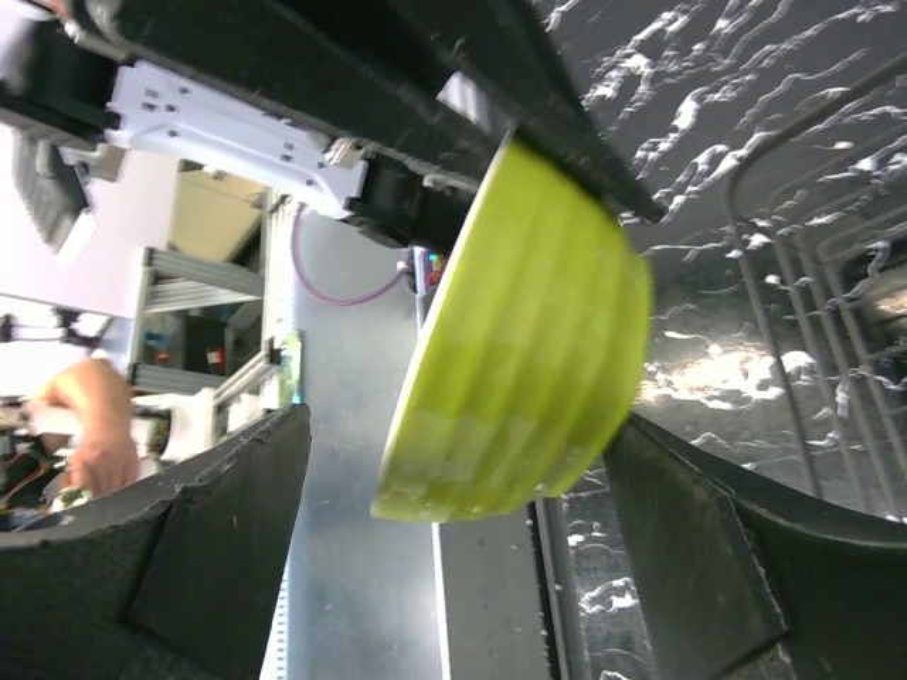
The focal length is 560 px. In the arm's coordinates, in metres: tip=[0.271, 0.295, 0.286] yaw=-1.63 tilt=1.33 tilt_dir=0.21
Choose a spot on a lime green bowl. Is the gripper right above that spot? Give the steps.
Lime green bowl: pixel (525, 374)
Spot straight below the gripper: (799, 481)
Offset right in the image ~ 0.042 m (measured parallel to the ground, though from here the point appears left of the landing spot)
Offset up in the image ~ -0.001 m
Image right, in the arm's axes = (cos(yaw), sin(yaw)) = (cos(-1.63), sin(-1.63)) = (-0.059, -0.998)
Image up, in the arm's axes = (-sin(yaw), cos(yaw)) = (0.998, -0.059)
Move = offset right * image right + offset up * image up = 0.042 * (-0.059, -0.998) + (-0.001) * (0.998, -0.059) = (-0.003, -0.042) m
New position = tip + move = (0.271, 0.295) + (-0.003, -0.042) = (0.268, 0.253) m
Length of the move = sqrt((-0.003)**2 + (-0.042)**2) = 0.042 m
Lined up (within 0.02 m)? 0.042 >= 0.02, so no
